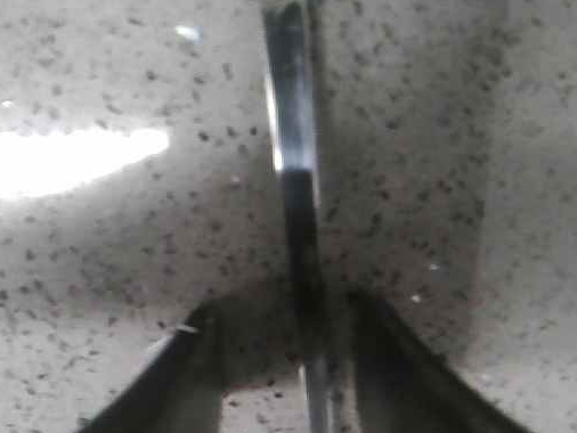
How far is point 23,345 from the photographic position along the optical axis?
0.403 feet

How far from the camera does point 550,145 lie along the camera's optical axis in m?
0.118

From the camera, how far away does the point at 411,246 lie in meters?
0.123

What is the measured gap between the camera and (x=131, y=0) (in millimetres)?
100

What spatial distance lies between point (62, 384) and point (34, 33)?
2.98 inches

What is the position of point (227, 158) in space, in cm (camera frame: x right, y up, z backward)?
(-1.2, 1.2, -11.2)

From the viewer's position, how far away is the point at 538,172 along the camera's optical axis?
120 millimetres

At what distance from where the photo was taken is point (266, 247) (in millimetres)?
120

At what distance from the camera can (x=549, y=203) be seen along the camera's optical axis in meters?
0.123

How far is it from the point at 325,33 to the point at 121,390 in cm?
9.0

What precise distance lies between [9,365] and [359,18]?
0.340ft

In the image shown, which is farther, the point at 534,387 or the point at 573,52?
the point at 534,387

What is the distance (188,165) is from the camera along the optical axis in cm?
11.2

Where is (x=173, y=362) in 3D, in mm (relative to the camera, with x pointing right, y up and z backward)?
(-18, -23, -91)

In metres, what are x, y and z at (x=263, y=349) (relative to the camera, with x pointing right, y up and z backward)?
(-0.006, -0.030, -0.129)

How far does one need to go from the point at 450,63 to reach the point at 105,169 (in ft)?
0.233

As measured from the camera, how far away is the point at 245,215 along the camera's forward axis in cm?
11.7

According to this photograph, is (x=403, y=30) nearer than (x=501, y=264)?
Yes

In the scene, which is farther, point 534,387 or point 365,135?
point 534,387

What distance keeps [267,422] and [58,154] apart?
0.078 meters

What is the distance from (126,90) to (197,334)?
4.8cm
